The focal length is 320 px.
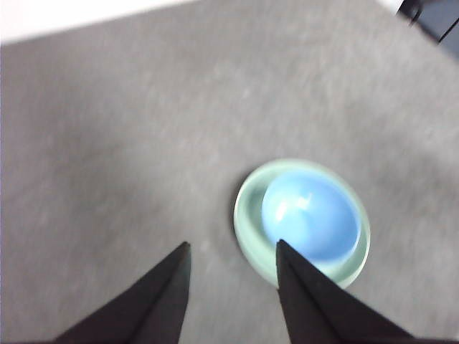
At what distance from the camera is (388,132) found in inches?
24.76

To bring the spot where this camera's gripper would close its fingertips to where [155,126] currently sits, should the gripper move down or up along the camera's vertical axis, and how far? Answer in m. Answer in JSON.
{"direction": "up", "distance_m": 0.103}

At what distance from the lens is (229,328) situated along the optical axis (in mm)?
398

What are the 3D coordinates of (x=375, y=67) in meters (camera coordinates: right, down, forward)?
(0.310, -0.232, 0.723)

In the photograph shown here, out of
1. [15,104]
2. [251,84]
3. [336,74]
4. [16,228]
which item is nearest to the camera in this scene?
[16,228]

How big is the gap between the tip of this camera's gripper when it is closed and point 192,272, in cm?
32.0

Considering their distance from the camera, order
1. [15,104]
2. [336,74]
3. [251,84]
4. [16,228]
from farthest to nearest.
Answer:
[336,74]
[251,84]
[15,104]
[16,228]

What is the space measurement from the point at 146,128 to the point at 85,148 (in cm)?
9.4

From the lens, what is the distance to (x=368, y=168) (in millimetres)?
573

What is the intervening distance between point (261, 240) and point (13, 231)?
316 mm

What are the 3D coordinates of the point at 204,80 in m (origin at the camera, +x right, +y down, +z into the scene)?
(-0.056, -0.168, 0.595)

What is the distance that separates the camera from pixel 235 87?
60.2 cm

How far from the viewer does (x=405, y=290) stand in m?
0.474

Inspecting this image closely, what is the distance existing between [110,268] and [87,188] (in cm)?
11.8

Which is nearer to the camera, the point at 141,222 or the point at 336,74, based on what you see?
the point at 141,222

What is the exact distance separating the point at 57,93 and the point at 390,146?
1.909 feet

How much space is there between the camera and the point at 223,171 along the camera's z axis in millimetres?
508

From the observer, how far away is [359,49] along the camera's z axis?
29.29 inches

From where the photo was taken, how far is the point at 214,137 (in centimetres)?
53.7

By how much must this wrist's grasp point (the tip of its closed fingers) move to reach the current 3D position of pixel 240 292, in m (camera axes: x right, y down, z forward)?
(0.005, 0.126, 0.299)

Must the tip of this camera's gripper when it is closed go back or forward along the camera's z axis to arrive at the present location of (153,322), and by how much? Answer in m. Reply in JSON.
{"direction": "back", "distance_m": 0.042}

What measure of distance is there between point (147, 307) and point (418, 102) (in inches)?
29.91

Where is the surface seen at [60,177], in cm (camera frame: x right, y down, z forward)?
(-23.9, 0.7, 44.9)

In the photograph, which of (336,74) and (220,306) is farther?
(336,74)

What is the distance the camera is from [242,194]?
46.8 cm

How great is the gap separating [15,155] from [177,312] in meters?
0.455

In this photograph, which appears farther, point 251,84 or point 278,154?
point 251,84
